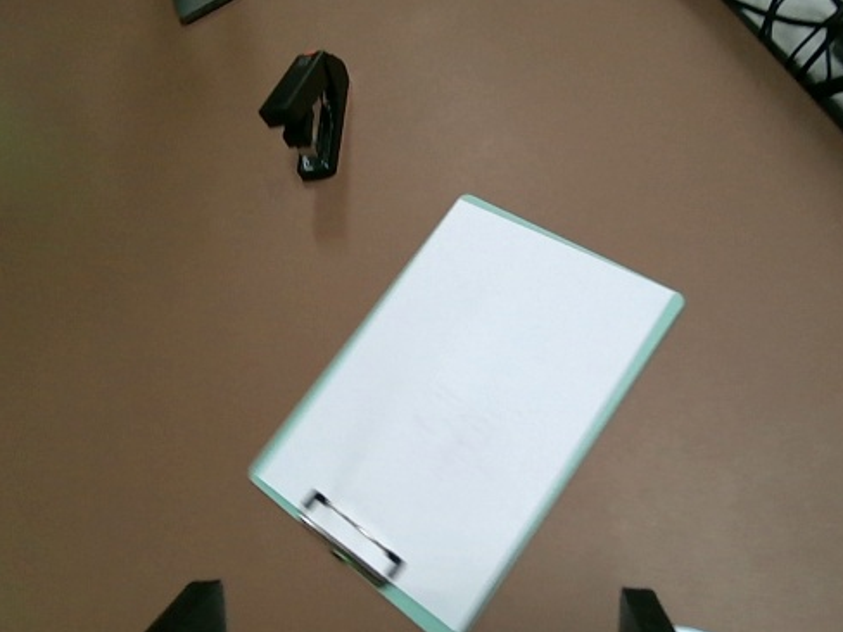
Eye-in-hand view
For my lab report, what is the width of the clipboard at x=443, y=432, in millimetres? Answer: 304 mm
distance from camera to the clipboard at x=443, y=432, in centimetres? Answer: 51.5 cm
